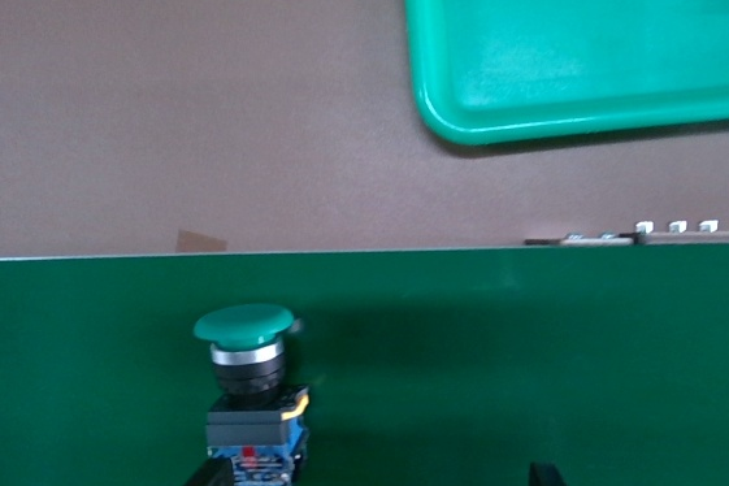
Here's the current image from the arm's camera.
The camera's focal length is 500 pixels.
Q1. As the image shows it, is the tray at 521,59 left or right of the green-capped button?
A1. Right.

Q2. Going by the picture alone, is the green-capped button up or down from the tray at 521,59? One word.
A2. Down.

